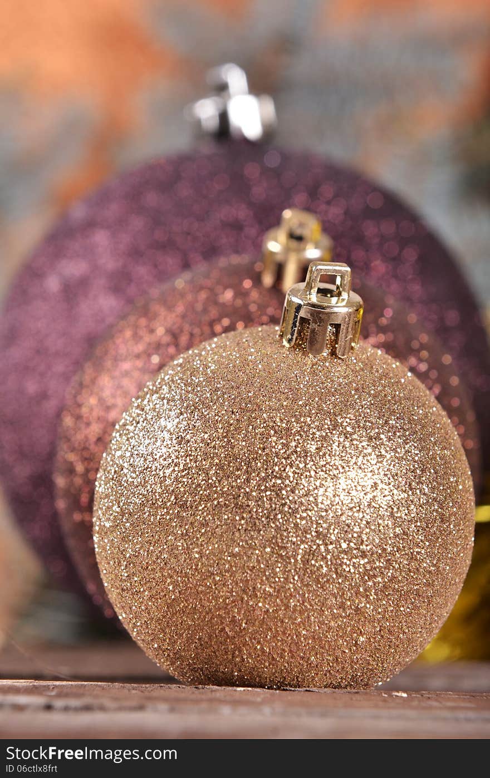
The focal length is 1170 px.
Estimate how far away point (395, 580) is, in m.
0.177
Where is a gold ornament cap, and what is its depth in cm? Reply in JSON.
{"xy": [323, 312], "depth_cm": 18.1}
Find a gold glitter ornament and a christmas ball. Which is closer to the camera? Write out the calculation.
Gold glitter ornament: at (284, 506), depth ~ 17.4 cm
Christmas ball: at (182, 331), depth ~ 21.7 cm
Compare the depths: 17.4 < 21.7
Answer: gold glitter ornament
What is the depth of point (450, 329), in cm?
26.3
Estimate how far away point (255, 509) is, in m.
0.174
